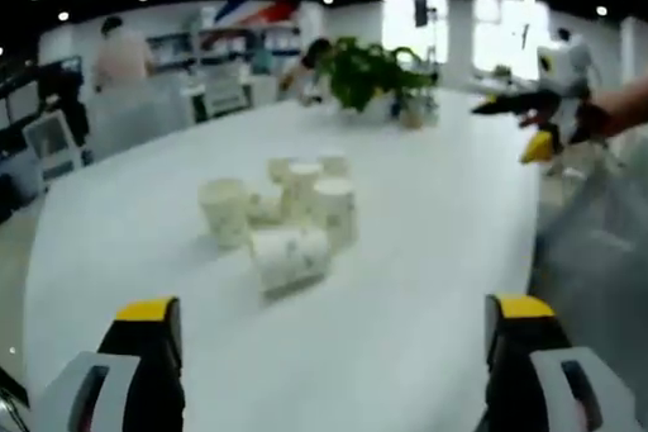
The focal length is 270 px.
Q1. How long is the white paper cup at pixel (224, 196), as best you can tell, in cm? Reply in plain English.
A1. The real-world length of the white paper cup at pixel (224, 196) comes to approximately 9.5 centimetres.

Q2. How much distance separates the camera from the white paper cup at pixel (224, 196), in cm? Reply in plain English.
A2. Relative to the camera, the white paper cup at pixel (224, 196) sits at a depth of 34.7 centimetres.

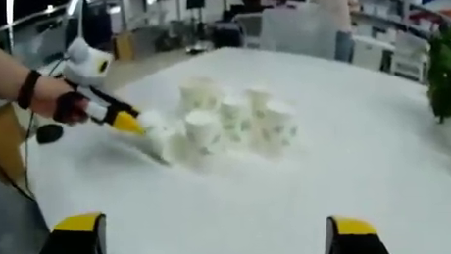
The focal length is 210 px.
Q3. How much distance separates the camera from the white paper cup at pixel (204, 132), in cm? Reply in plain English.
A3. Relative to the camera, the white paper cup at pixel (204, 132) sits at a depth of 28.8 centimetres.

